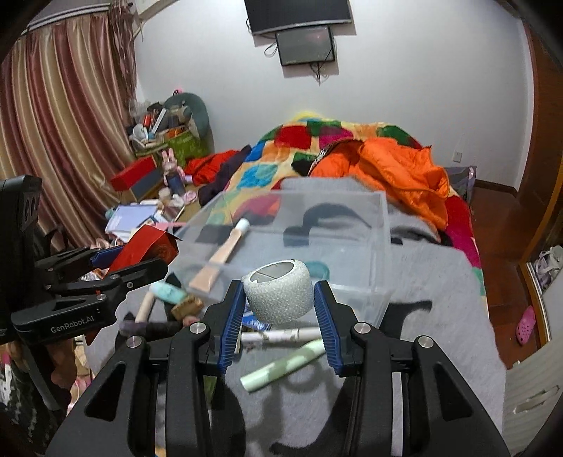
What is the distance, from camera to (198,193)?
105.4 centimetres

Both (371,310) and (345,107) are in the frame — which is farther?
(345,107)

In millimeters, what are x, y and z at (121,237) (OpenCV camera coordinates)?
(-671, 18, 762)

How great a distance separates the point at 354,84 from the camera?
1.260 meters

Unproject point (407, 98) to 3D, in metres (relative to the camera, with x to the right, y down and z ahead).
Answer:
(0.984, -1.019, 1.186)

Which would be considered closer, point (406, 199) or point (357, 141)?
point (406, 199)

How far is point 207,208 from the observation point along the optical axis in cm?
32.3

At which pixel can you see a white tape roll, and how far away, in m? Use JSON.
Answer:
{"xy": [278, 295], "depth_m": 0.108}

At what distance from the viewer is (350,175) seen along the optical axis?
1.575 feet

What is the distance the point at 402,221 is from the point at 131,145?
219.8cm

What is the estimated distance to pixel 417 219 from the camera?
1.256ft

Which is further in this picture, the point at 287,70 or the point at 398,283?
the point at 287,70

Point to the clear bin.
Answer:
[373, 224]

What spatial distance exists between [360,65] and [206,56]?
49.20 inches

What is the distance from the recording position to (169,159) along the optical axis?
1.123 meters

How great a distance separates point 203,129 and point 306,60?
3.333ft

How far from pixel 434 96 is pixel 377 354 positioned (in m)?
1.884

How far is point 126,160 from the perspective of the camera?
5.051 feet

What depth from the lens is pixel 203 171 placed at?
4.016ft
